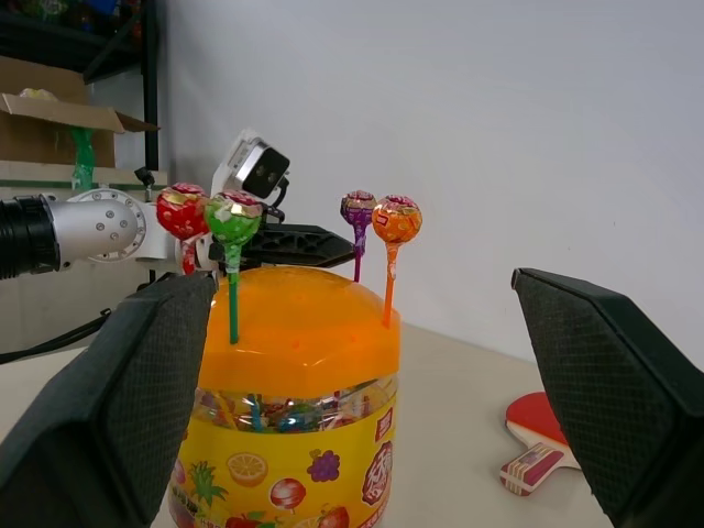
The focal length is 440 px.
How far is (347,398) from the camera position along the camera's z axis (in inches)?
8.71

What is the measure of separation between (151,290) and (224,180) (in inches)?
10.09

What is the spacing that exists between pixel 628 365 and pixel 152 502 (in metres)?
0.076

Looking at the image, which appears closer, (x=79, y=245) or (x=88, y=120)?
(x=79, y=245)

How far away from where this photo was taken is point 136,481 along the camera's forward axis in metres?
0.063

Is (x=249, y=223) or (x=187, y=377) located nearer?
(x=187, y=377)

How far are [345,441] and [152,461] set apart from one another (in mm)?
172

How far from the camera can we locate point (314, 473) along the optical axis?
0.727ft

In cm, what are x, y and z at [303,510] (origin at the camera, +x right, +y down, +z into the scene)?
(-2.2, 12.9, 22.4)

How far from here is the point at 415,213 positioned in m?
0.238

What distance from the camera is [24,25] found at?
1.009m

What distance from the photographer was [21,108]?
0.856 m

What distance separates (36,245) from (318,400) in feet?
0.826

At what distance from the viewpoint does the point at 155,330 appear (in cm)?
6.9

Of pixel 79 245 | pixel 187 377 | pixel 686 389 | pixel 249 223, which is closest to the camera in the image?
pixel 686 389

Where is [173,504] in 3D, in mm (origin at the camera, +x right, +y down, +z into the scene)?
(-97, 135, 240)

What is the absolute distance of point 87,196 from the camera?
1.153 feet

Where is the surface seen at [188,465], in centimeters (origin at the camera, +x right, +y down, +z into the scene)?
(-8.3, 10.6, 22.6)

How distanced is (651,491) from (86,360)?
3.27 inches

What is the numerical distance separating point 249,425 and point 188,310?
0.490 ft

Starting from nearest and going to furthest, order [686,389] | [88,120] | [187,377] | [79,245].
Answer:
[686,389]
[187,377]
[79,245]
[88,120]

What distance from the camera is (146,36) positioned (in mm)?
1136
